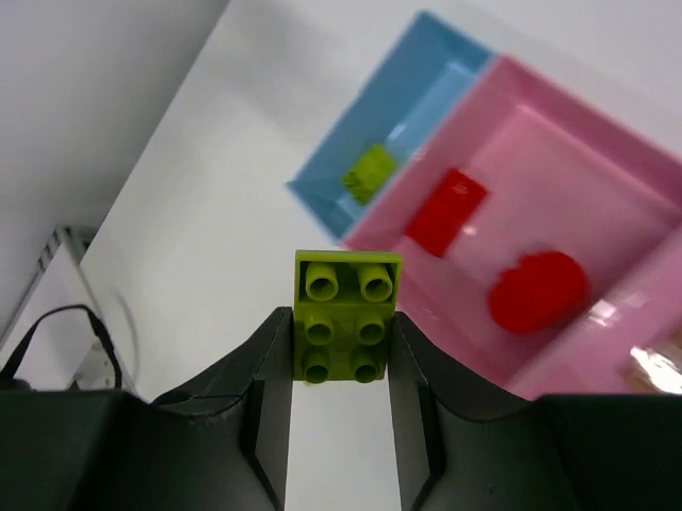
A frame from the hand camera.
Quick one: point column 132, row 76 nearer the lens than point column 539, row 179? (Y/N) N
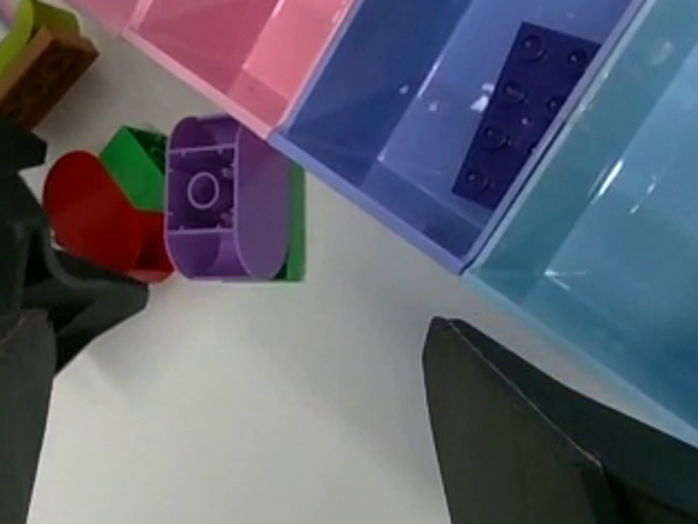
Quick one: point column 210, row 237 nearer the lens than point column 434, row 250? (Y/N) N
